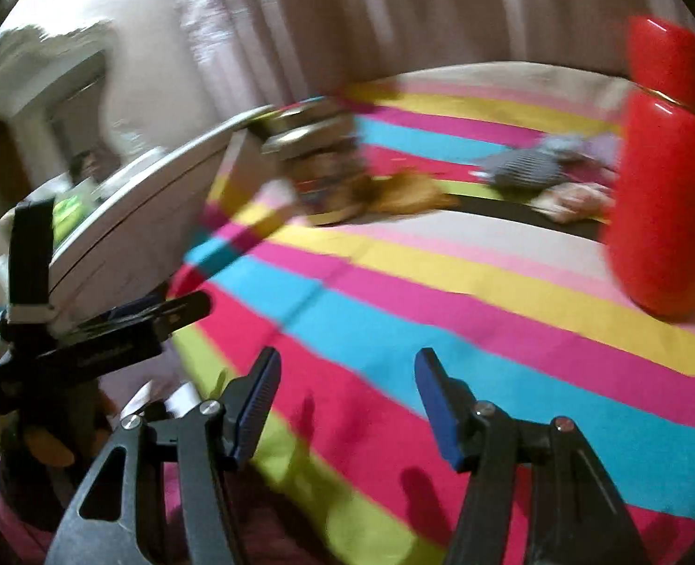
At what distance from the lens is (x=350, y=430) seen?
0.592 ft

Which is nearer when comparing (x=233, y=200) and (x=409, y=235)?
(x=409, y=235)

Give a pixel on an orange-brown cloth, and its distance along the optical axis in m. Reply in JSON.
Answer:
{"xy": [405, 196], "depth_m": 0.369}

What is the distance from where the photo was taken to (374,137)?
53.8 centimetres

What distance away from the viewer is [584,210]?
0.781 ft

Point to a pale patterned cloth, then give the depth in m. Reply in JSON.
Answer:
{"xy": [578, 198], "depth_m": 0.235}

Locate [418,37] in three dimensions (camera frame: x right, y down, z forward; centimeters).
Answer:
(13.5, -46.5, 39.2)

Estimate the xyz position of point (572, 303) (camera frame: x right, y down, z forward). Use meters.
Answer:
(0.185, 0.018, 0.186)

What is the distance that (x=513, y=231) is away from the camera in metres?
0.275

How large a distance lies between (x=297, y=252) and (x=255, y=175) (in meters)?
0.191

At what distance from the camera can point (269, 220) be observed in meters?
0.459

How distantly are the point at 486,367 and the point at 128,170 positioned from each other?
2.547 feet

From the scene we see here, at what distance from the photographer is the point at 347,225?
395 mm

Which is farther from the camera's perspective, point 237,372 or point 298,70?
point 298,70

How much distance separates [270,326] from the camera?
0.291 meters

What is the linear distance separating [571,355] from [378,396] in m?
0.146

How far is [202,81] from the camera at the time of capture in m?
0.739

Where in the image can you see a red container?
(662,196)

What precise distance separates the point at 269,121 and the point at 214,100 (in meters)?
0.556

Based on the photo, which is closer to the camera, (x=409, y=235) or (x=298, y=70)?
(x=409, y=235)
